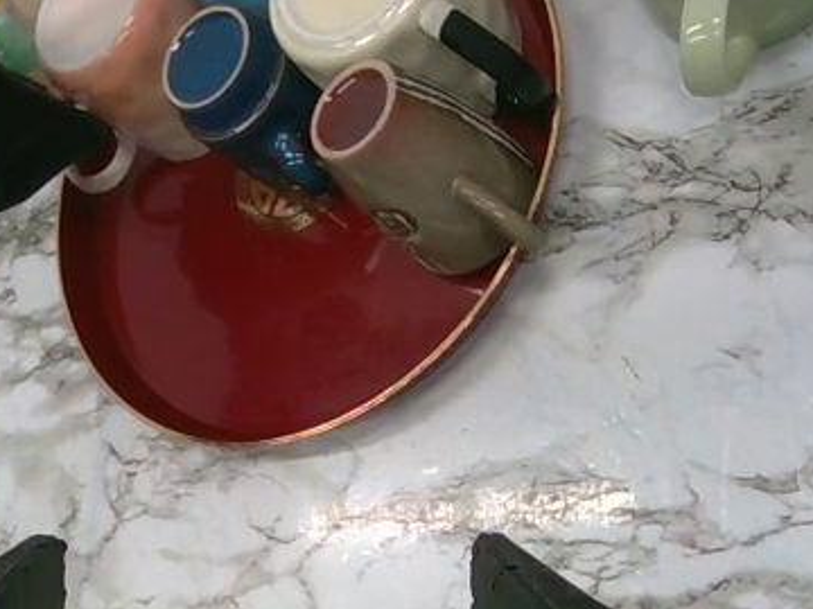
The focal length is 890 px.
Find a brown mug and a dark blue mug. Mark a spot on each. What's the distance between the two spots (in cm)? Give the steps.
Brown mug: at (414, 154), depth: about 33.4 cm
Dark blue mug: at (242, 98), depth: about 39.6 cm
Offset in the image plane: about 8.2 cm
Depth offset = 39.6 - 33.4 = 6.2 cm
Distance = sqrt(offset in the image plane^2 + depth offset^2) = sqrt(8.2^2 + 6.2^2) = 10.3 cm
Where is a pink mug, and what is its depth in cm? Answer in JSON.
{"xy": [118, 7], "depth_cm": 42.7}
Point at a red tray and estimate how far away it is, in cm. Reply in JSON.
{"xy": [247, 316], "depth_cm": 46.8}
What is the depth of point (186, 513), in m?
0.474
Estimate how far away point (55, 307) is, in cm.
55.6
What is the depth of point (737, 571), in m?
0.328
